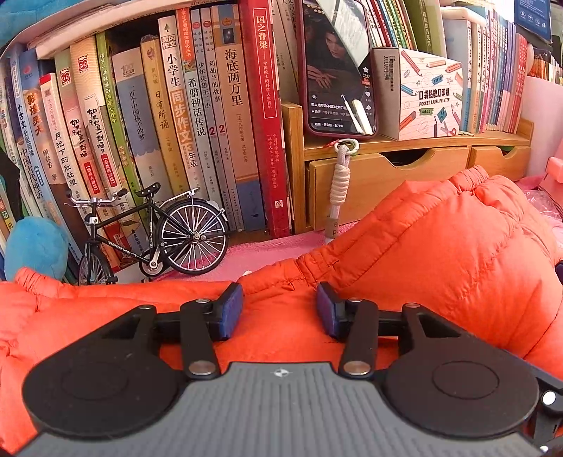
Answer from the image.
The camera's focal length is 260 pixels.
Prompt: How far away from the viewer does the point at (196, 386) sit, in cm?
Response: Looks like 5.1 cm.

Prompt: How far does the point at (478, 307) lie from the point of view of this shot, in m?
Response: About 0.090 m from the camera.

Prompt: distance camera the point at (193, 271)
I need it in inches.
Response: It's 8.7 in away.

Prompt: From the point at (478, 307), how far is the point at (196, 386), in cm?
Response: The distance is about 11.6 cm.

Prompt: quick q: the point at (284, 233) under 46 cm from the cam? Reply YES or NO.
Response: YES.

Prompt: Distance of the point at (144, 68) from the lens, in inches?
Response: Somewhere near 6.8 in.

